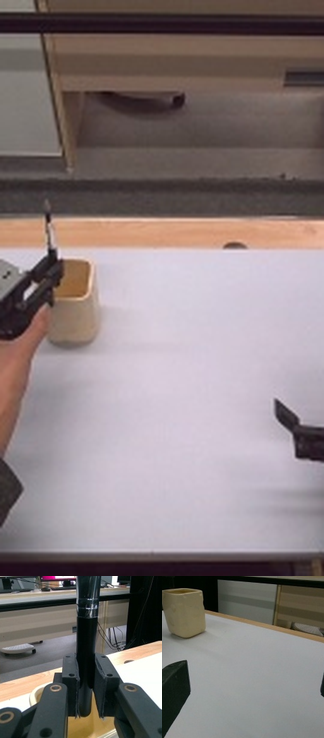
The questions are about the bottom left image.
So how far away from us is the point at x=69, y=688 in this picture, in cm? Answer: 7.8 centimetres.
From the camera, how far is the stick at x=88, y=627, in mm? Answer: 84 millimetres.
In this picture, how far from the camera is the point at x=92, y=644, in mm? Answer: 90 millimetres.
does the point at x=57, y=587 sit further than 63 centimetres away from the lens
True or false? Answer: True.
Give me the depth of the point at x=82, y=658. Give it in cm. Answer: 9.4 centimetres.
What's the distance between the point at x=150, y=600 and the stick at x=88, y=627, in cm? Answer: 146.4 centimetres.
